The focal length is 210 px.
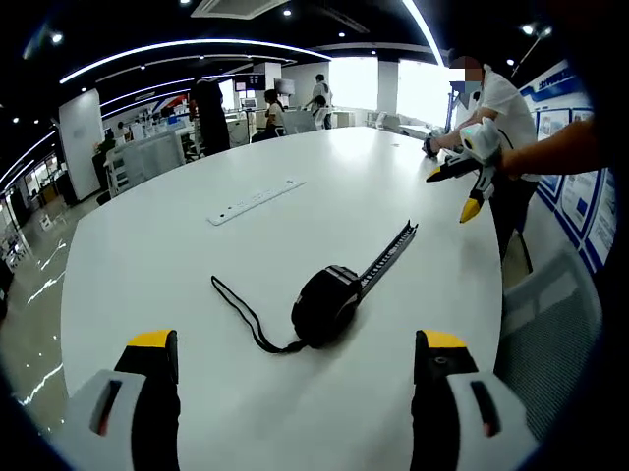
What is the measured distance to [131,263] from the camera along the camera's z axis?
12.38 inches

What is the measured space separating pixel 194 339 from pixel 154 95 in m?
7.121

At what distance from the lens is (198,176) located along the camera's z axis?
676 mm

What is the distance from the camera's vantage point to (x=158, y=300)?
0.257 m

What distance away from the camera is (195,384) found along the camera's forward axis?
17.1cm

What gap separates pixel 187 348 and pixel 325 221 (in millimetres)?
346

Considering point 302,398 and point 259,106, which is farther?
point 259,106

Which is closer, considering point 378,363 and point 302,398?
point 302,398

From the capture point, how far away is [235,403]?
161 mm

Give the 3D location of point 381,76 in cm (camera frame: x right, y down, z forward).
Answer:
(192.1, -406.9, 375.3)

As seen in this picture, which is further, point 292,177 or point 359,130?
point 359,130

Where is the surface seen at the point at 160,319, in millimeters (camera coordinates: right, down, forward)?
(-209, 118, 232)

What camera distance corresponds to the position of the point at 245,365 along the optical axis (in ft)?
0.658

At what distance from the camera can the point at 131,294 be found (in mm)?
257

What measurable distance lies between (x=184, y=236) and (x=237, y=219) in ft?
0.406

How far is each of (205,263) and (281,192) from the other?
287mm

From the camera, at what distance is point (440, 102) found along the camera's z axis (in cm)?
319.6
